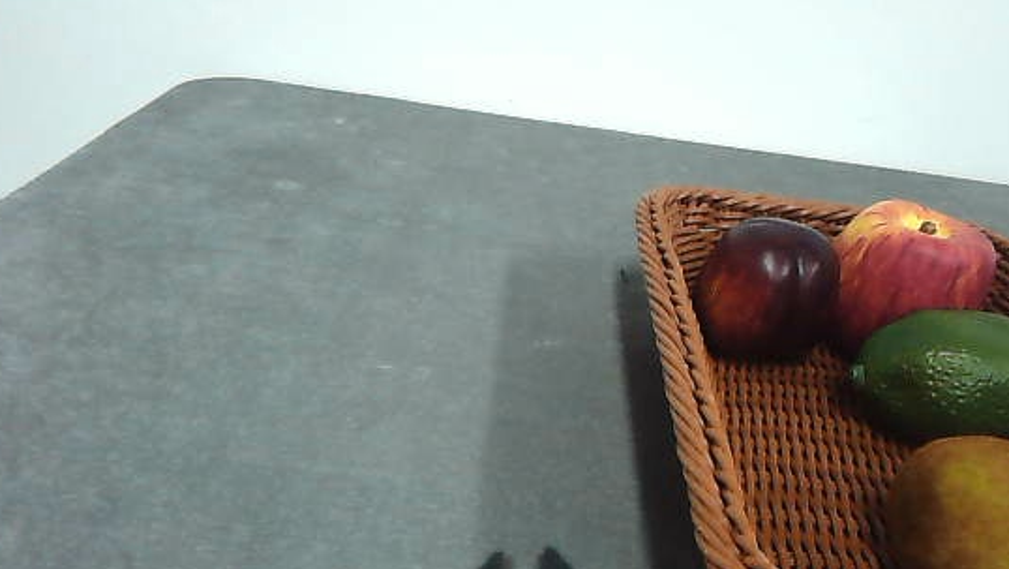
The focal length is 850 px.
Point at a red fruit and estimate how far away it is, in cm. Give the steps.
Location: (910, 258)
Edge pixels: (841, 284), (985, 236)
Apparent span = sqrt((985 - 841)**2 + (284 - 236)**2) = 152 px
Actual span ~ 6.5 cm
Distance from the camera = focal length * actual span / apparent span = 850 * 6.5 / 152 = 36.3 cm
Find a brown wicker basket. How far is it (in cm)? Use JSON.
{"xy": [788, 472], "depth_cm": 33.1}
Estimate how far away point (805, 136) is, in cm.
71.6
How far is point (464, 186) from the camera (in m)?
0.57
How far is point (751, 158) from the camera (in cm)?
70.1
